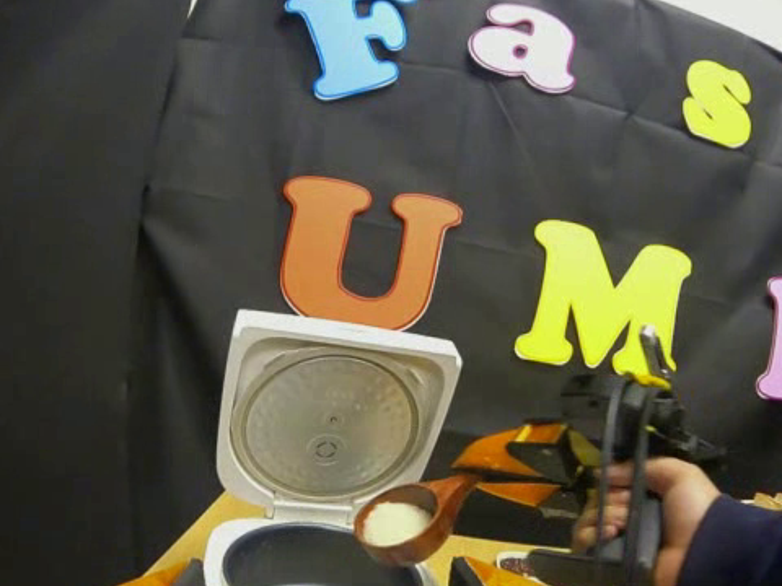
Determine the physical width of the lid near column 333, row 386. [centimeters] 21.7
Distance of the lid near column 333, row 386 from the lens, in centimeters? 48.5
